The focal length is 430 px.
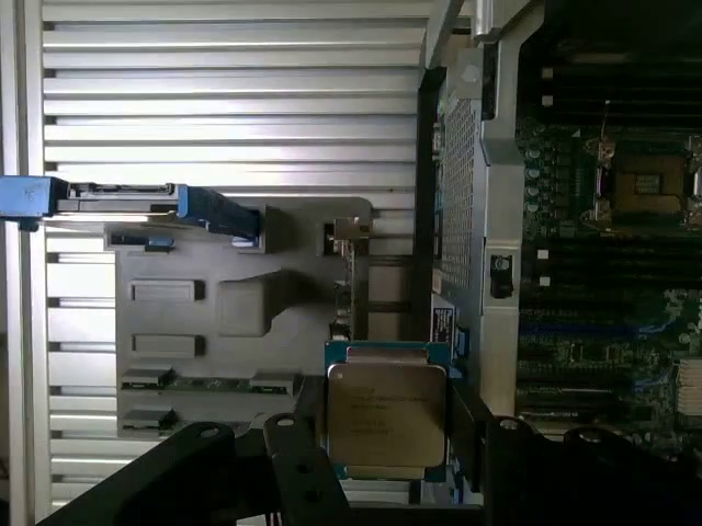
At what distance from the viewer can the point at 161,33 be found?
0.363m

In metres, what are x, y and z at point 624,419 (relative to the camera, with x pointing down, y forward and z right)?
(0.122, 0.345, 0.222)

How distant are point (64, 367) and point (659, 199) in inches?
20.44

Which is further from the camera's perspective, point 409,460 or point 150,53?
point 150,53

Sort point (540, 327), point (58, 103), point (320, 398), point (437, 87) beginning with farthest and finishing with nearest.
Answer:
point (58, 103) > point (540, 327) > point (437, 87) > point (320, 398)

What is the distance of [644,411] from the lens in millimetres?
344

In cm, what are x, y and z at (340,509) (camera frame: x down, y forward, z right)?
(4.0, 7.1, -0.2)

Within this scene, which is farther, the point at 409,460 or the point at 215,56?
the point at 215,56

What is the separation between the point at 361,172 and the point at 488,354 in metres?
0.211

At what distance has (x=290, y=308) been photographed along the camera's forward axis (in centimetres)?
36.0

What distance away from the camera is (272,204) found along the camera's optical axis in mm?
363

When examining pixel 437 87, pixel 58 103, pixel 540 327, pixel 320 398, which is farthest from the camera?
pixel 58 103

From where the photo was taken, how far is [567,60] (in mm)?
334

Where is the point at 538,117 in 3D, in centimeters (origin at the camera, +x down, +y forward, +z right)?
(-11.9, 33.8, 14.8)

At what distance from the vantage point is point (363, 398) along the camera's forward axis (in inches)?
5.50

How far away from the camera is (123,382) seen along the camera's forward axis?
34.7cm

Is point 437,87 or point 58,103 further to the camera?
point 58,103

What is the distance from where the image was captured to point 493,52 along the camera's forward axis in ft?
0.679

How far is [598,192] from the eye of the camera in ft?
1.109

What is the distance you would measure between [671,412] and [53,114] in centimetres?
57.4

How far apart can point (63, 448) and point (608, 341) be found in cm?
47.7

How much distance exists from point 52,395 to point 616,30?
0.532m

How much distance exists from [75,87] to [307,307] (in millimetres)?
277
